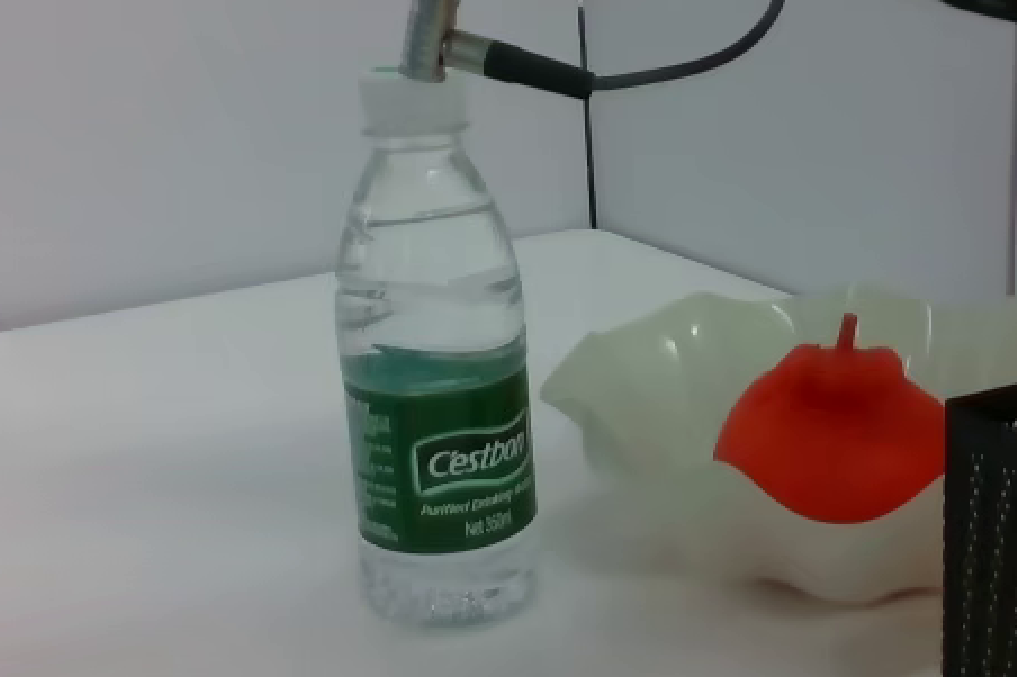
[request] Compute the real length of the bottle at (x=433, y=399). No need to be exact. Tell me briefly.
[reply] Around 17 centimetres, longest side.
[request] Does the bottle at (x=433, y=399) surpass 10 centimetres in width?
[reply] No.
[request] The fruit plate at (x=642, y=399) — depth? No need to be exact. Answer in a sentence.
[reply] It's roughly 54 centimetres from the lens.
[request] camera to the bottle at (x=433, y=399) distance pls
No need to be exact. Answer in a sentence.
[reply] It's 41 centimetres away.
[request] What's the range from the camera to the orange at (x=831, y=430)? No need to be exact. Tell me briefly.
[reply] Estimated at 45 centimetres.
